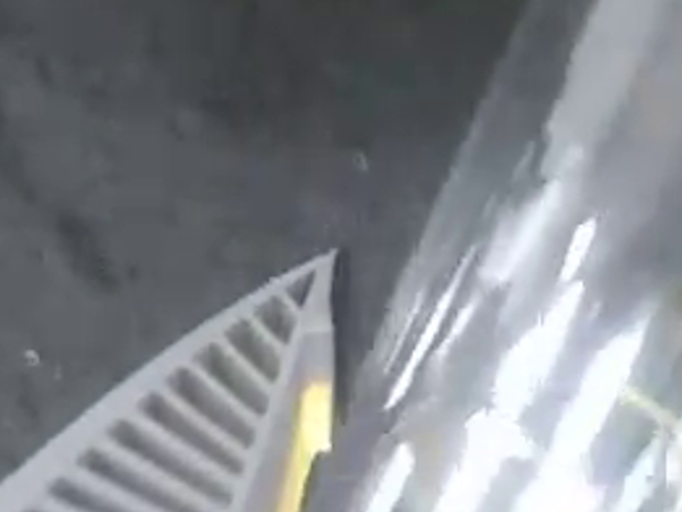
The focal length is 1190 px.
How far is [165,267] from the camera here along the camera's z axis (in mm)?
156

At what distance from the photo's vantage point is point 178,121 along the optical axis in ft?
0.48

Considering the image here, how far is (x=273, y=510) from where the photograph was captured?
0.11 m

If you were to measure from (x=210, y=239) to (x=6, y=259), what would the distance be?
0.091 feet

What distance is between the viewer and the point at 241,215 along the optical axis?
15.0 cm

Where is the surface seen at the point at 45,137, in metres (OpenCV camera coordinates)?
(-0.037, -0.015, 0.152)

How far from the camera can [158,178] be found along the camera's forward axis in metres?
0.15

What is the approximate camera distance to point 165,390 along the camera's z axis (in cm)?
11.0

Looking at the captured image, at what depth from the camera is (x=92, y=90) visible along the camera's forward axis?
0.15 meters

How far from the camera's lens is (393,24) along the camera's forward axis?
0.14 m

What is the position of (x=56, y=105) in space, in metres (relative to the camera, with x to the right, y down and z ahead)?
(-0.035, -0.019, 0.150)

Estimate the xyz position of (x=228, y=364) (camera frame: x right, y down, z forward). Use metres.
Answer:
(-0.010, 0.010, 0.115)

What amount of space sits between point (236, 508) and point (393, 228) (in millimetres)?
52

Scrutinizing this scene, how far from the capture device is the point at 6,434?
0.560 ft
